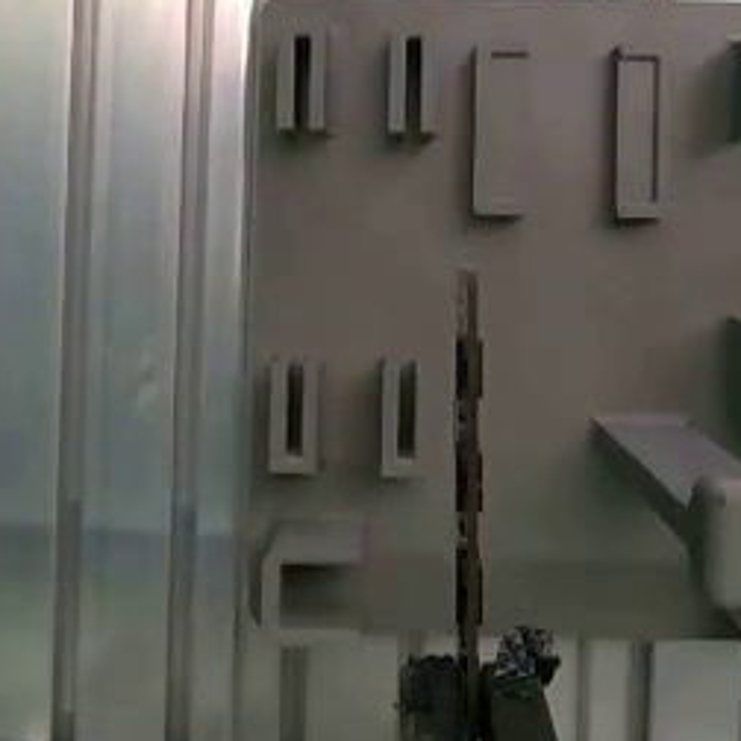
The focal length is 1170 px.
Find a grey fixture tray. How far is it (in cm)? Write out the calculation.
Pixel: (642, 169)
Opposite edges: (559, 629), (571, 0)
Apparent size = √((571 − 559)² + (629 − 0)²) = 629 px
Actual size ≈ 21.4 cm
Depth = focal length × actual size ÷ apparent size = 1170 × 21.4 ÷ 629 = 39.8 cm
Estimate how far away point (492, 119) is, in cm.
38.6
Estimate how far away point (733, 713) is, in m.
0.399
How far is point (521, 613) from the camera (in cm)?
39.5
